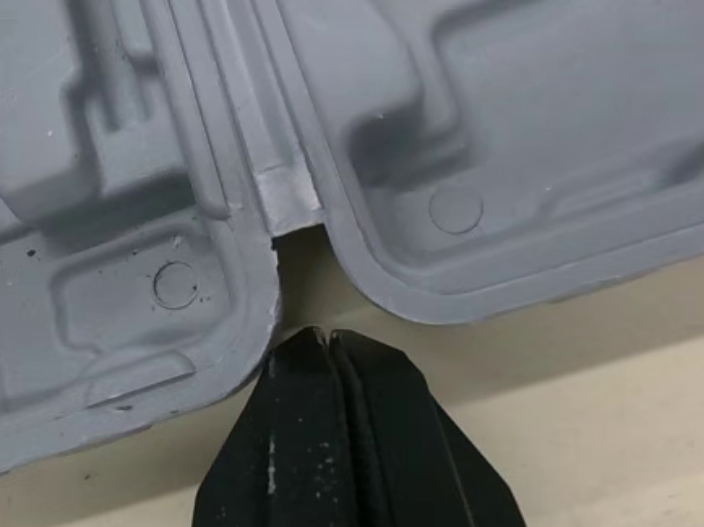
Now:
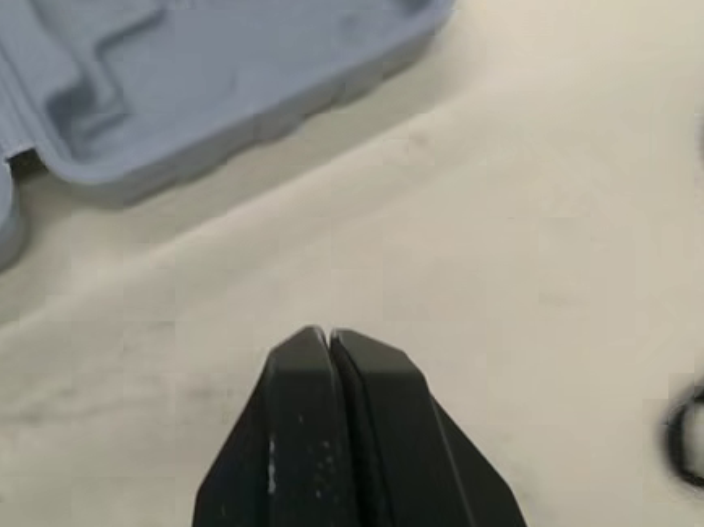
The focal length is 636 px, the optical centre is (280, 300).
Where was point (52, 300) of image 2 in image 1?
hidden
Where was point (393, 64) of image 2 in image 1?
out of view
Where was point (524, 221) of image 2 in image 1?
out of view
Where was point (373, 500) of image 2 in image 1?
on the gripper
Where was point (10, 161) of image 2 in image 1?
[279, 243]
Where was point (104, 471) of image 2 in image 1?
out of view
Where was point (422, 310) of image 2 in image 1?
out of view
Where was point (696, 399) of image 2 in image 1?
out of view
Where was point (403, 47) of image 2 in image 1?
out of view
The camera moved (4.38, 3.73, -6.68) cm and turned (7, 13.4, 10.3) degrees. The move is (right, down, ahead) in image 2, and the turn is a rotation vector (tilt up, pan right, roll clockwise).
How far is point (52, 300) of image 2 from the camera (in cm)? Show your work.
Match in image 1: hidden, so can't triangulate
Estimated depth ≈ 16.2 cm
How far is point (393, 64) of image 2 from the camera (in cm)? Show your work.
Match in image 1: out of view, so can't triangulate
Estimated depth ≈ 16.4 cm
